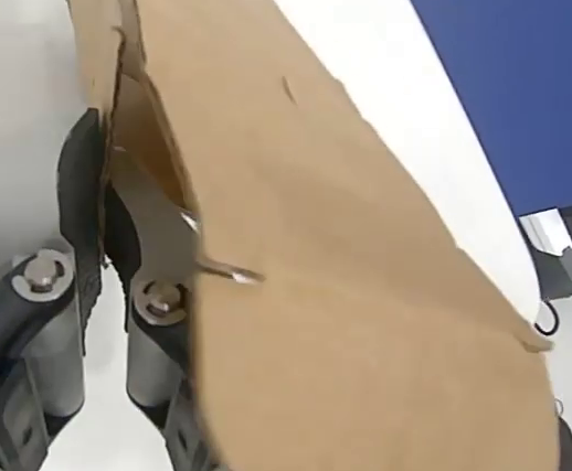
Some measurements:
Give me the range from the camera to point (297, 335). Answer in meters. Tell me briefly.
The camera is 0.078 meters from point (297, 335).
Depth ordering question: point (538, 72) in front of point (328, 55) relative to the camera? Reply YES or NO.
NO
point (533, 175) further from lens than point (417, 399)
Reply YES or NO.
YES
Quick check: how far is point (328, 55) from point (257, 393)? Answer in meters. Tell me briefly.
Around 0.389 meters, point to point.
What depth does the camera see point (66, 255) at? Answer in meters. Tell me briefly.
0.084 meters or so.
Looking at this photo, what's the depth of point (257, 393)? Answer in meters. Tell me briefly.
It's 0.071 meters away.
